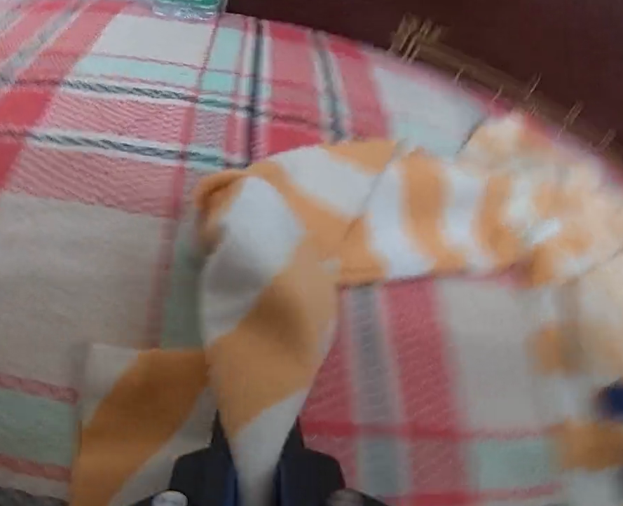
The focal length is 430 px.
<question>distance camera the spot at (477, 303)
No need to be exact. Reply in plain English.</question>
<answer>Along the camera's viewing axis, the spot at (477, 303) is 21 centimetres out.</answer>
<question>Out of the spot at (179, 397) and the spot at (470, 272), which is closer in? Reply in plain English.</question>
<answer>From the camera's viewpoint, the closer of the spot at (179, 397) and the spot at (470, 272) is the spot at (179, 397).</answer>
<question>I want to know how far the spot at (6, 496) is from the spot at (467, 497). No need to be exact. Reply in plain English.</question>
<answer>Measured in 3D, the distance from the spot at (6, 496) to the spot at (467, 497) is 17 centimetres.</answer>
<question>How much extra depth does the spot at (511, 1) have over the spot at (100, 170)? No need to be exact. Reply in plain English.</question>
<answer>The spot at (511, 1) is farther from the camera than the spot at (100, 170) by 17 centimetres.</answer>
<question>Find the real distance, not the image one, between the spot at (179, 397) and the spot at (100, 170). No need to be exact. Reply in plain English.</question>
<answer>Going straight from the spot at (179, 397) to the spot at (100, 170) covers 12 centimetres.</answer>
